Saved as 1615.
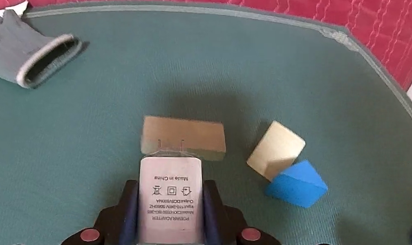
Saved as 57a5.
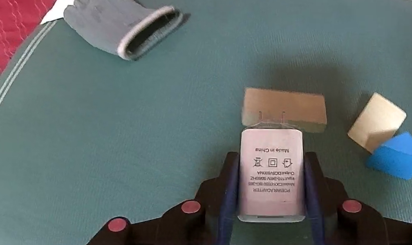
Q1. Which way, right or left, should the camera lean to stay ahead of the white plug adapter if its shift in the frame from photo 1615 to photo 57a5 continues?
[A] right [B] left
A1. [A] right

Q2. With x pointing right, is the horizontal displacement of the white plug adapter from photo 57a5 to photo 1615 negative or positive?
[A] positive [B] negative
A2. [B] negative

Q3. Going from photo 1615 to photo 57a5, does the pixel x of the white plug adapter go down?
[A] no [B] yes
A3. [A] no

